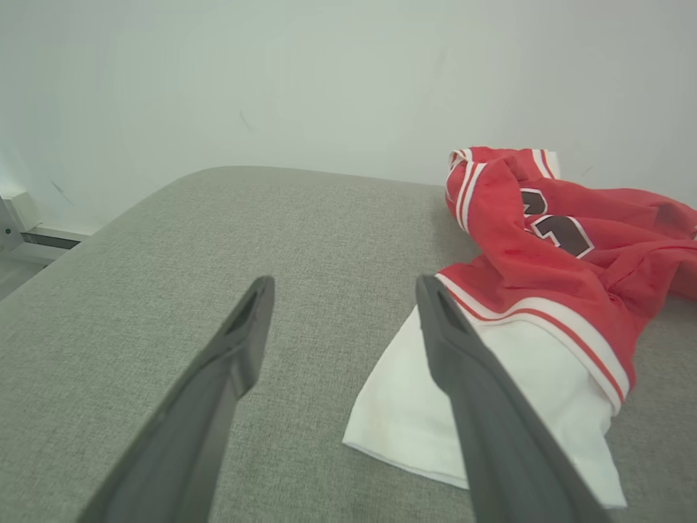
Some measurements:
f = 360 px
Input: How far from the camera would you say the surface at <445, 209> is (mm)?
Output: The camera is 383 millimeters from the surface at <445, 209>.
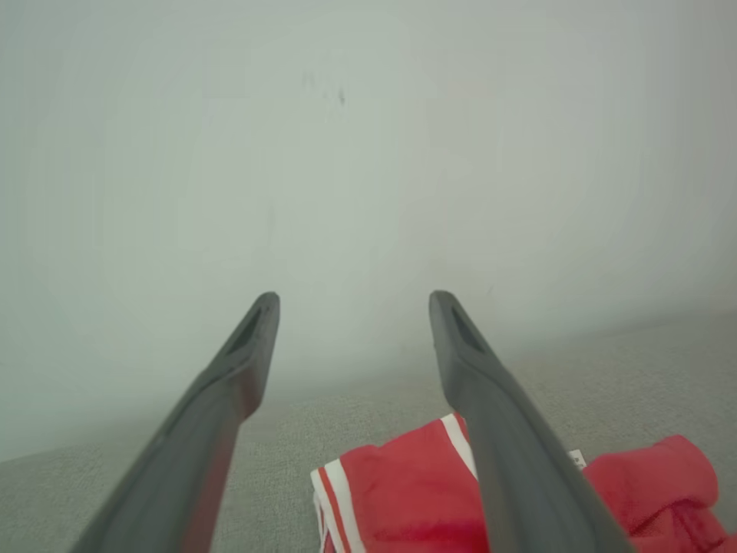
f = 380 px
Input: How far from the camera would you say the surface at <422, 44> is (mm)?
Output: The camera is 376 millimeters from the surface at <422, 44>.
